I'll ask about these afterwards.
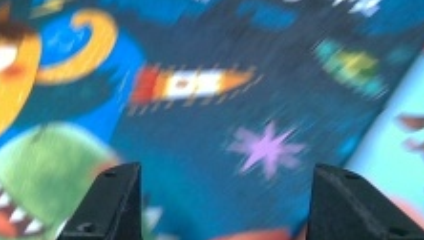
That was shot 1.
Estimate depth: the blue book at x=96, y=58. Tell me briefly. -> Approximately 16.5 cm.
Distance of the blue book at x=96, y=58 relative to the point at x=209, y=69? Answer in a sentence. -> My estimate is 4.6 cm.
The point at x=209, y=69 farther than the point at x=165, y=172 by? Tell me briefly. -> Something like 3.9 cm.
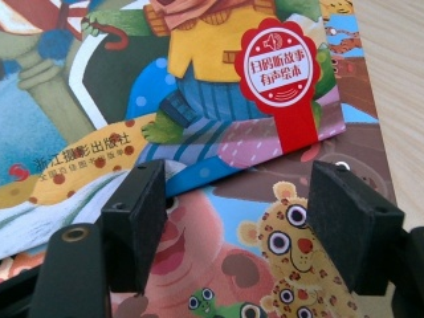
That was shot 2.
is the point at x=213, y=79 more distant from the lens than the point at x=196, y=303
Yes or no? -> yes
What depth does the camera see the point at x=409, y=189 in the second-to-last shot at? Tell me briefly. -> Close to 12.4 cm.
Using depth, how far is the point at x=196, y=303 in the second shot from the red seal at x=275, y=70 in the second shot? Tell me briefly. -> Best guess: 9.3 cm.
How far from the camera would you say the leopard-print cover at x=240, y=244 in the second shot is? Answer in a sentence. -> The camera is 10.2 cm from the leopard-print cover at x=240, y=244 in the second shot.
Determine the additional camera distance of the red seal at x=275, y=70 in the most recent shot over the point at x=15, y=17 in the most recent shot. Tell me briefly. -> By about 3.1 cm.
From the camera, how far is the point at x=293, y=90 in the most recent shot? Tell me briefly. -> Somewhere near 12.1 cm.
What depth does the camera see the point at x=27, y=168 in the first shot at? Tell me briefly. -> Maybe 12.2 cm.
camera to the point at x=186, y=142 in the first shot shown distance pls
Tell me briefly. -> Roughly 12.8 cm from the viewpoint.
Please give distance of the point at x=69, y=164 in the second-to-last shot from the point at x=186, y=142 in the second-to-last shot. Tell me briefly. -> Best guess: 3.6 cm.
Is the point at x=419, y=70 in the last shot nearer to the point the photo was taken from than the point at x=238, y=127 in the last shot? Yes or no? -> no
